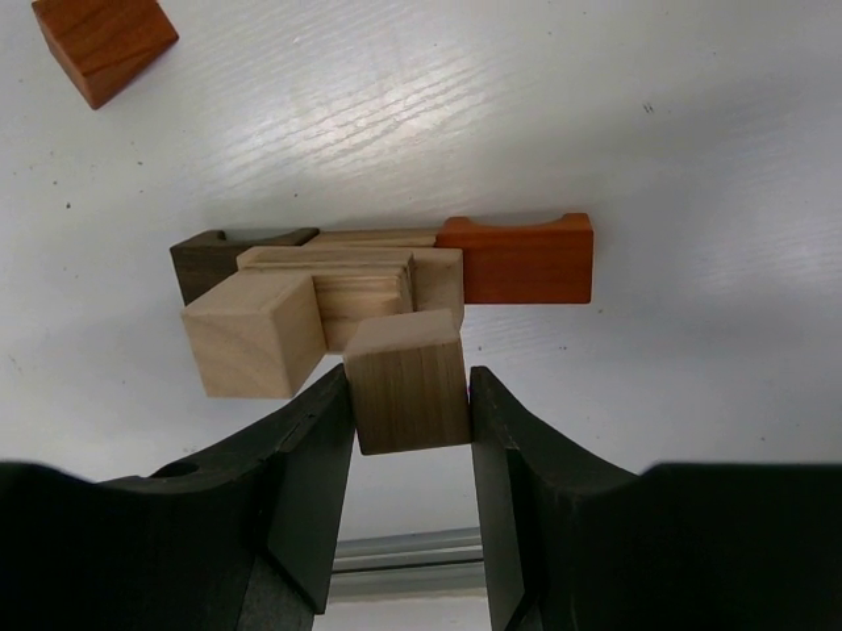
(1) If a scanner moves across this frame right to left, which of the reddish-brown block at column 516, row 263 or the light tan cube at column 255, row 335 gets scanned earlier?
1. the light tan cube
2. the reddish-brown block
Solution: 2.
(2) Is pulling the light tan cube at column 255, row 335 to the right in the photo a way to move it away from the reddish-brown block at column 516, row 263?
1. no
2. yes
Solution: 1.
